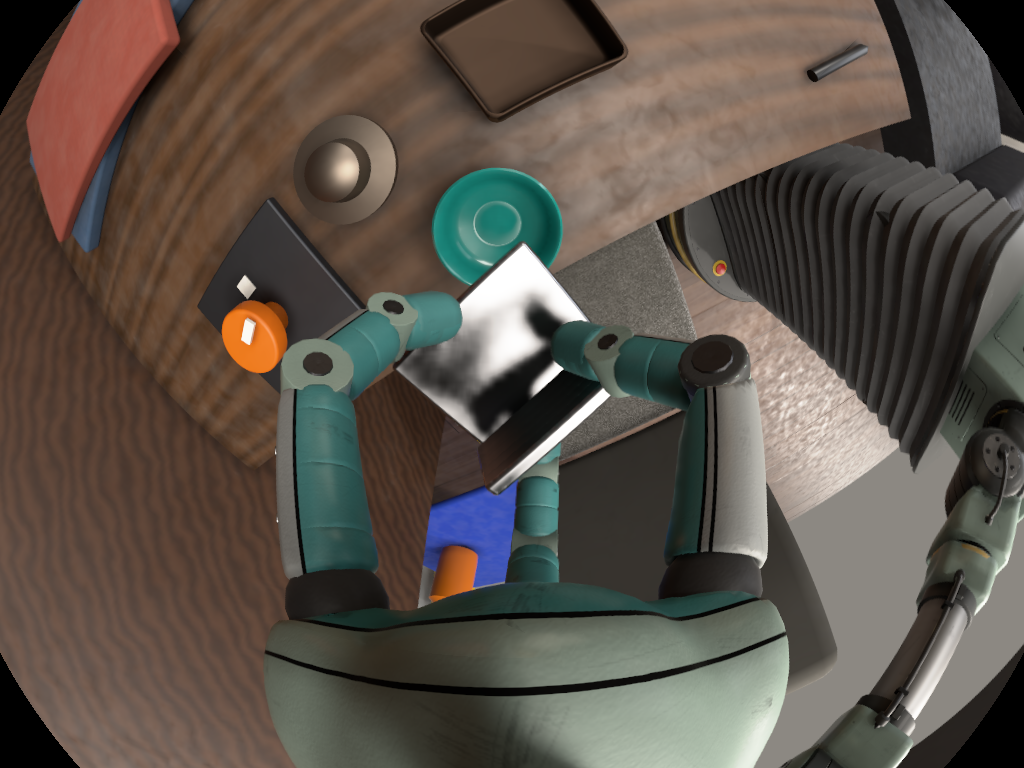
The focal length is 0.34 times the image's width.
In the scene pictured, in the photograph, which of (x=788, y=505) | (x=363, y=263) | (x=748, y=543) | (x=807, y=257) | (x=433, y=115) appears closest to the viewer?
(x=748, y=543)

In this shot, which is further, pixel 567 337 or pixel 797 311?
pixel 797 311

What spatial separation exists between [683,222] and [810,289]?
373 millimetres

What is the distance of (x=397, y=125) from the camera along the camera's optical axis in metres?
0.24

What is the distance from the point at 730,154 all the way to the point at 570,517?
75.0 centimetres

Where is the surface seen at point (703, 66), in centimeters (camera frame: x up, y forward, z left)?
(30.3, 19.7, -18.3)

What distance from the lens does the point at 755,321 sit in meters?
1.19

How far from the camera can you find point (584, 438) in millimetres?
864

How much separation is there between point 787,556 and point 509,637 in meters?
0.69

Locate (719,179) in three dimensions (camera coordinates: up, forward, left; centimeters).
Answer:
(20.9, 26.9, -21.2)

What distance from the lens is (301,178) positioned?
0.25 meters

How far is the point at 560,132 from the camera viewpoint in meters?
0.25

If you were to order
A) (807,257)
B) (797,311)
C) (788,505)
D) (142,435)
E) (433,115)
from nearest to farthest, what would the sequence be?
(433,115) < (142,435) < (807,257) < (797,311) < (788,505)

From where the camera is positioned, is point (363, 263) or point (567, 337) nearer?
point (567, 337)

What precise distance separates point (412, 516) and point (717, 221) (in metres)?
1.15

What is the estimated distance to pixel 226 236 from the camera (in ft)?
0.93

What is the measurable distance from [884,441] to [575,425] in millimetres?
3871

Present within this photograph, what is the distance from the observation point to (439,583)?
1.08m

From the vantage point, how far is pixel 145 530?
291 millimetres

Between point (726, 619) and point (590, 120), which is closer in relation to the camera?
point (726, 619)

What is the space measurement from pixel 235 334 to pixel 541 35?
0.41m

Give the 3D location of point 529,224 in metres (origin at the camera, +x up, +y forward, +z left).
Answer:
(0.147, 0.299, -0.016)

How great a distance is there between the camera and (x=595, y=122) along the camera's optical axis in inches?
9.68
